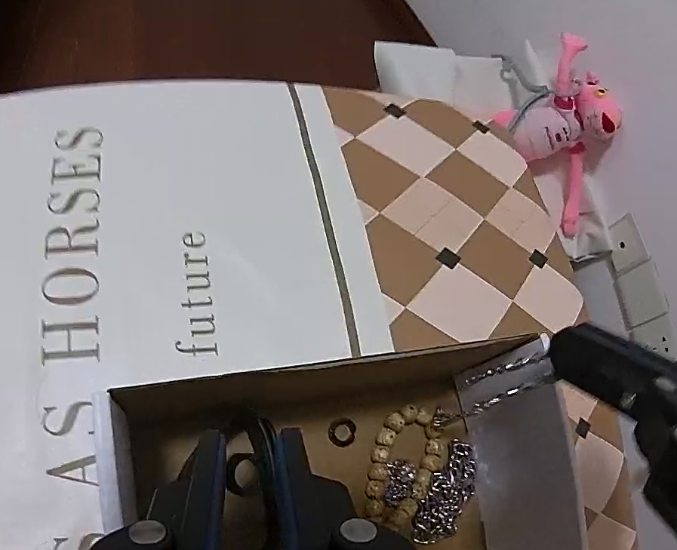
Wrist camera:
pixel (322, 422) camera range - 206 mm
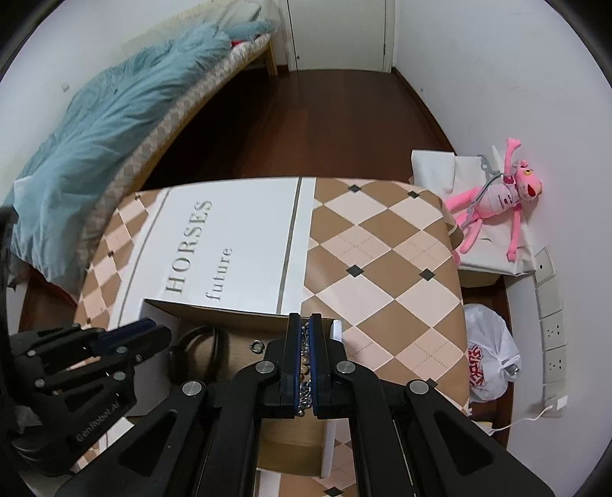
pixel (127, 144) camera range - 415 mm
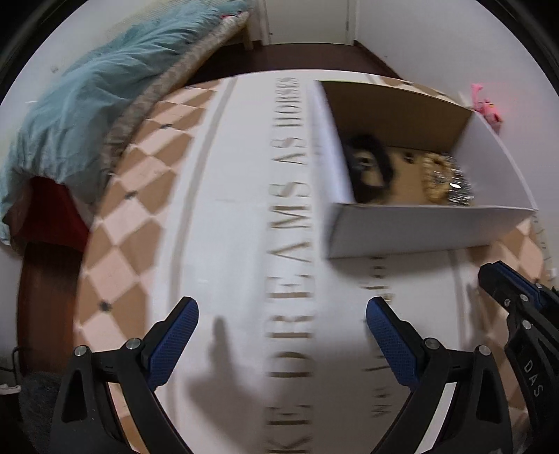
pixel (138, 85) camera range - 304 mm
